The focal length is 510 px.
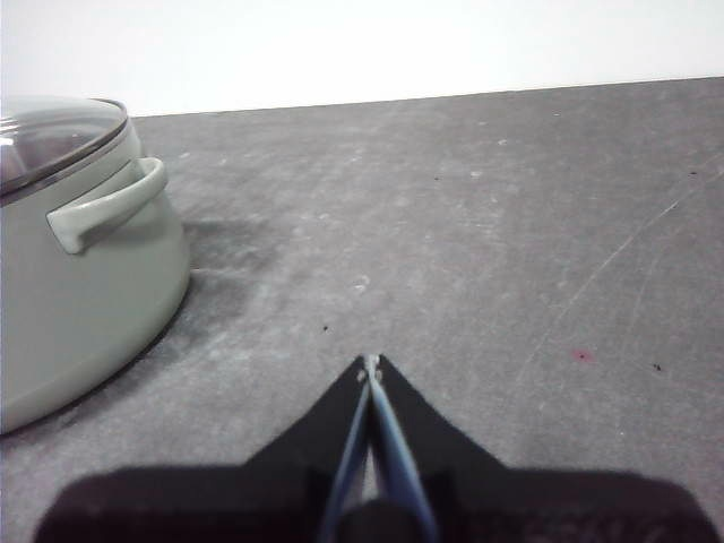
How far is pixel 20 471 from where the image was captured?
0.910 feet

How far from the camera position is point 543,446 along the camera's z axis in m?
0.242

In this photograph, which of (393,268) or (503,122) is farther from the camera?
(503,122)

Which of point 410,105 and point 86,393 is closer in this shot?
point 86,393

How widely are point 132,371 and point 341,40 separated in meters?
0.588

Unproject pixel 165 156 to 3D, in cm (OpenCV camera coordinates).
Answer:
(-28.2, -15.6, 70.2)

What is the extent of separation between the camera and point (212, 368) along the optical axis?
0.324 metres

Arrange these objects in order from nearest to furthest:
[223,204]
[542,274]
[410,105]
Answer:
1. [542,274]
2. [223,204]
3. [410,105]

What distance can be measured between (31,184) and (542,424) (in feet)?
0.912

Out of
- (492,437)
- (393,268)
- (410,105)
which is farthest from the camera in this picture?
(410,105)

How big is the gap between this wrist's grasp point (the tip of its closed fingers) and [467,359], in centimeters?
17.4

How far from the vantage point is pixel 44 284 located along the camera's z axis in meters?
0.263

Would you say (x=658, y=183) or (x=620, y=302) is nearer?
(x=620, y=302)

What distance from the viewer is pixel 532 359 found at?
11.35 inches

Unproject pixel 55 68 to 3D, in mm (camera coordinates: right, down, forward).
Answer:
(-566, -363, 918)

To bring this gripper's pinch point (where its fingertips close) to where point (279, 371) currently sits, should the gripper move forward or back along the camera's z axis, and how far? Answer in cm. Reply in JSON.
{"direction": "forward", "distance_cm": 17.8}

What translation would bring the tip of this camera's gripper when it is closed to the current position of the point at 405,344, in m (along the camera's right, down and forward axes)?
(0.021, 0.020, 0.181)

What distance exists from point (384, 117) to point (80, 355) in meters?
0.522

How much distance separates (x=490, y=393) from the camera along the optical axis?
10.73 inches

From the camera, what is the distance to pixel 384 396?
0.103 metres

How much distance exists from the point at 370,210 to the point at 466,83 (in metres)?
0.360

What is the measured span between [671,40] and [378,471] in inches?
27.93

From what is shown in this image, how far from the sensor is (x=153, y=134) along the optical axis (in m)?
0.811

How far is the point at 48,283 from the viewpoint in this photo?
26.4cm

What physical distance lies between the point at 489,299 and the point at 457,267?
0.044 m

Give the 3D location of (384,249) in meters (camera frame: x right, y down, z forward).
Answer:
(0.011, -0.017, 0.412)

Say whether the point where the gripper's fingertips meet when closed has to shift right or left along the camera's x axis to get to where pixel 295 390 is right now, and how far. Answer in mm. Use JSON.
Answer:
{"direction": "left", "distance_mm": 44}
